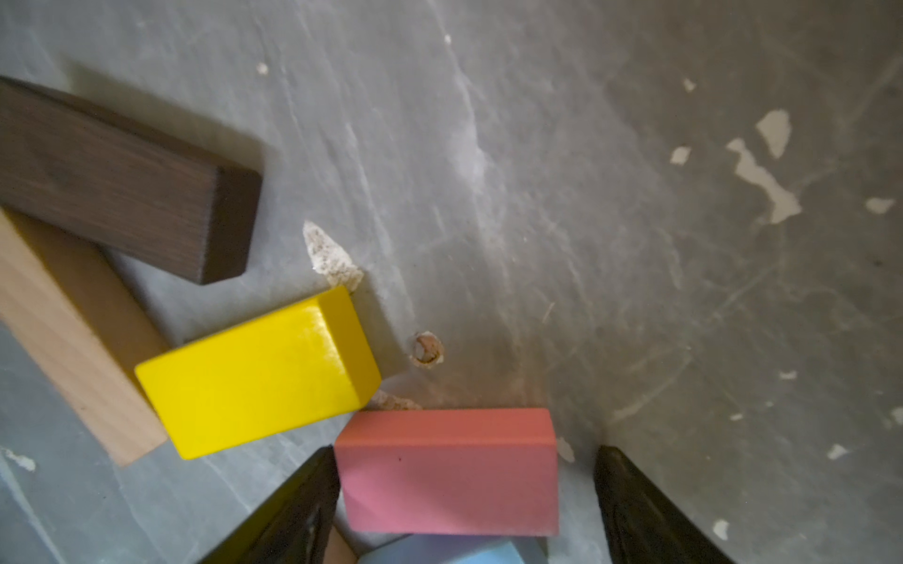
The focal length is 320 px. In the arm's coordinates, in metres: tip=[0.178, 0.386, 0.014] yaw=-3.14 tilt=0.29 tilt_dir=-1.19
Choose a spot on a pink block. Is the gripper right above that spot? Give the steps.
Pink block: pixel (449, 471)
Going straight down, the gripper lands at: (463, 464)
Gap right in the image ≈ -0.003 m
Gap up in the image ≈ 0.005 m, ignoring height (the point only appears below the landing spot because of the viewpoint)
Image right, in the arm's axes = (cos(yaw), sin(yaw)) = (cos(-3.14), sin(-3.14)) = (-1.000, -0.002)
Image up, in the arm's axes = (-sin(yaw), cos(yaw)) = (0.002, -1.000)
Move = gap right × image right + gap up × image up = -0.003 × (-1.000, -0.002) + 0.005 × (0.002, -1.000) = (0.003, -0.005) m
New position = tip + move = (0.178, 0.386) + (0.003, -0.005) = (0.181, 0.381) m
Distance to move = √(0.003² + (-0.005)²) = 0.006 m
Lined up (within 0.02 m)? 0.006 < 0.02, so yes
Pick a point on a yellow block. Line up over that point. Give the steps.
Yellow block: pixel (259, 375)
Going straight down, the gripper lands at: (463, 464)
Gap right in the image ≈ -0.053 m
Gap up in the image ≈ 0.029 m
Image right, in the arm's axes = (cos(yaw), sin(yaw)) = (cos(-3.14), sin(-3.14)) = (-1.000, -0.002)
Image up, in the arm's axes = (-sin(yaw), cos(yaw)) = (0.002, -1.000)
Move = gap right × image right + gap up × image up = -0.053 × (-1.000, -0.002) + 0.029 × (0.002, -1.000) = (0.053, -0.029) m
New position = tip + move = (0.178, 0.386) + (0.053, -0.029) = (0.231, 0.357) m
Distance to move = √(0.053² + (-0.029)²) = 0.060 m
Already lined up (within 0.02 m)? 0.060 ≥ 0.02, so no
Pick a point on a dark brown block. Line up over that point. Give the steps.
Dark brown block: pixel (122, 185)
Going straight down, the gripper lands at: (463, 464)
Gap right in the image ≈ -0.082 m
Gap up in the image ≈ 0.074 m
Image right, in the arm's axes = (cos(yaw), sin(yaw)) = (cos(-3.14), sin(-3.14)) = (-1.000, -0.002)
Image up, in the arm's axes = (-sin(yaw), cos(yaw)) = (0.002, -1.000)
Move = gap right × image right + gap up × image up = -0.082 × (-1.000, -0.002) + 0.074 × (0.002, -1.000) = (0.082, -0.074) m
New position = tip + move = (0.178, 0.386) + (0.082, -0.074) = (0.260, 0.312) m
Distance to move = √(0.082² + (-0.074)²) = 0.110 m
Already lined up (within 0.02 m)? 0.110 ≥ 0.02, so no
